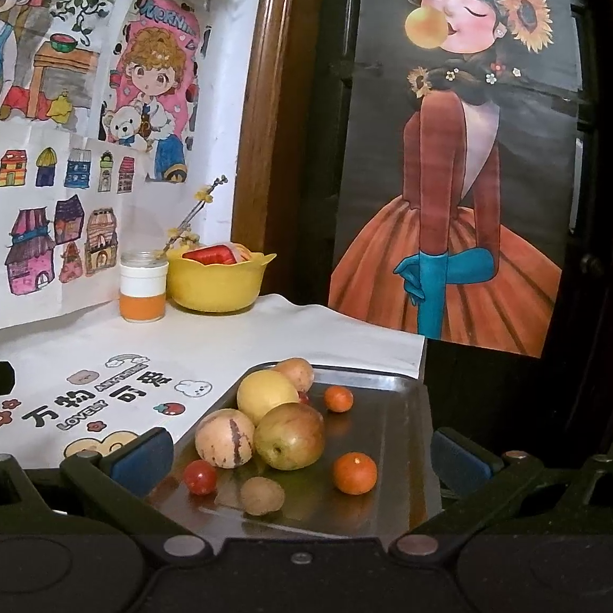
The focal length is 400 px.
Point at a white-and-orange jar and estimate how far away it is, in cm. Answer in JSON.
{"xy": [142, 287], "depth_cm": 59.0}
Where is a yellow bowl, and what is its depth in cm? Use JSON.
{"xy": [216, 283], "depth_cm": 64.2}
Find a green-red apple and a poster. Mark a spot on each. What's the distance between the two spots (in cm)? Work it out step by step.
Green-red apple: at (289, 435), depth ≈ 27.5 cm
Poster: at (457, 180), depth ≈ 86.1 cm
Offset across the image ≈ 58.8 cm
Depth offset = 86.1 − 27.5 = 58.6 cm
Straight-line distance = √(offset across the image² + depth offset²) = √(58.8² + 58.6²) = 83.0 cm
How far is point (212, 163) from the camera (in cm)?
79.5
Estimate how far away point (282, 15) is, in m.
0.655
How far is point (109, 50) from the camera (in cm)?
44.0
